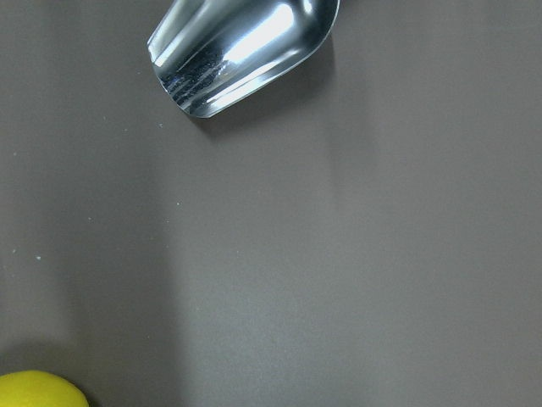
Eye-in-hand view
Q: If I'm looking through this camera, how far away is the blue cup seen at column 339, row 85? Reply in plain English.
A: I can't find the blue cup in this picture.
Q: Where in the image do you see the metal scoop, and how far from the camera (in cm)?
A: column 241, row 47, 28.3 centimetres
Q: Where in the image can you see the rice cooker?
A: I can't see the rice cooker here.
